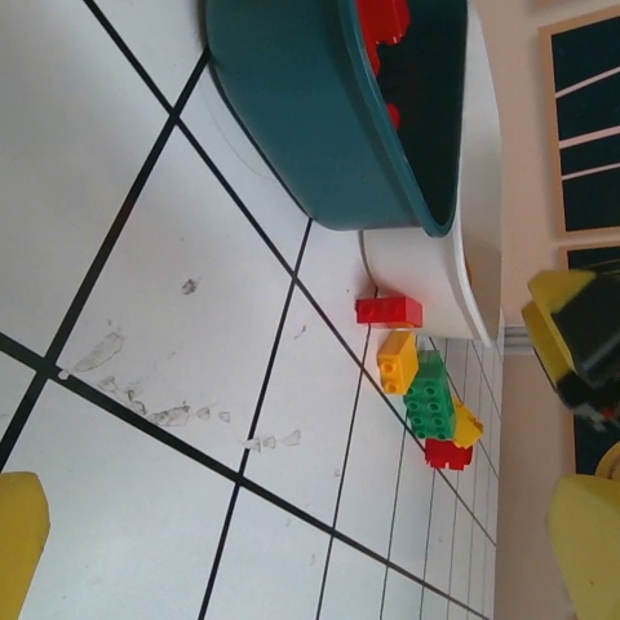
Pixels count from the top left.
(1) If the camera had to face away from the green lego located at (430,412), which way would it rotate, right or left?
Solution: left
(2) Moving the green lego located at (430,412) the greatest distance sideways to touch a side border, which border, right or left, would it touch?
Solution: left
